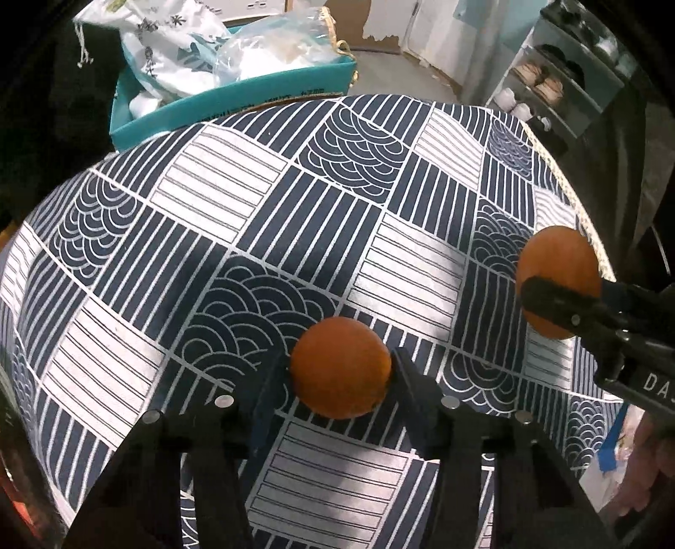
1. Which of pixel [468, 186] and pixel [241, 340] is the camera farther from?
In terms of distance to the camera, between pixel [468, 186] and pixel [241, 340] the larger belongs to pixel [468, 186].
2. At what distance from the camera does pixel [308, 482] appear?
In this image, the depth of pixel [308, 482] is roughly 108 mm.
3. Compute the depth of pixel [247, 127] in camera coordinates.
From the viewpoint of this photo, pixel [247, 127] is 152 mm away.
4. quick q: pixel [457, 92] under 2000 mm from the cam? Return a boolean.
True
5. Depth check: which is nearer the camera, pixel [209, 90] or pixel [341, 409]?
Between pixel [209, 90] and pixel [341, 409], the lens is nearest to pixel [341, 409].
